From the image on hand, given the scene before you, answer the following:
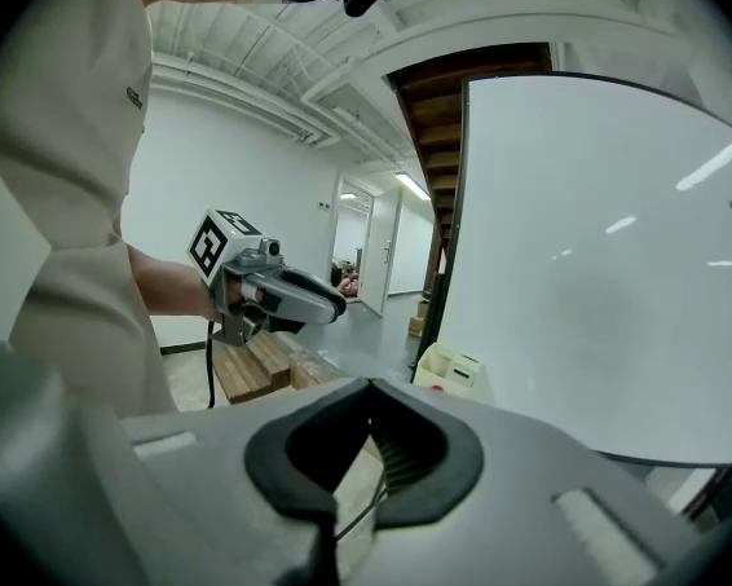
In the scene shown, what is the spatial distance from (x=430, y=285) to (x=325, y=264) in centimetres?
154.7

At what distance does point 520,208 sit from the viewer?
32.3 centimetres

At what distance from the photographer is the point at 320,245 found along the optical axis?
263.2cm

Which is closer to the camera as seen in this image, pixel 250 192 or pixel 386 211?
pixel 250 192

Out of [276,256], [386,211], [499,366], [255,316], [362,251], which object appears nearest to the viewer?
[255,316]

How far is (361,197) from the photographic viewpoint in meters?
3.408

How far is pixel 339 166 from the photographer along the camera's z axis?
2.530 metres

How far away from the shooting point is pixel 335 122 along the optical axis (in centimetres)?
164.4

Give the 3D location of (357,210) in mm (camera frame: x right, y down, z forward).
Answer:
(-169, -1613, 3611)

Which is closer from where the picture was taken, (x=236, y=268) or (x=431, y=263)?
(x=236, y=268)

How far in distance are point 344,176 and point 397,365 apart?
2657 mm

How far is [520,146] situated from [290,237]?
237.9 centimetres

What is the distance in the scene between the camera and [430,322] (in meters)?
0.464

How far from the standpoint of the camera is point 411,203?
146.07 inches

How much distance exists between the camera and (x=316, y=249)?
2.597 meters

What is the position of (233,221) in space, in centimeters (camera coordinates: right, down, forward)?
(-16.1, -8.4, 20.2)

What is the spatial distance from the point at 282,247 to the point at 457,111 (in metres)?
2.287

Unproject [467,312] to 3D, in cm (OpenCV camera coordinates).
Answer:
(23.0, 4.6, 41.3)

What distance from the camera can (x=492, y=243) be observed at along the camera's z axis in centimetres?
36.9

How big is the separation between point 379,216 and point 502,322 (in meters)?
2.987

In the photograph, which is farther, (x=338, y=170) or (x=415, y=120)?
(x=338, y=170)

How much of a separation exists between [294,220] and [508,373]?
248.9cm

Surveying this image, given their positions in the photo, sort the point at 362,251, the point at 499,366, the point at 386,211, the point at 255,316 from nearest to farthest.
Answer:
the point at 255,316, the point at 499,366, the point at 386,211, the point at 362,251
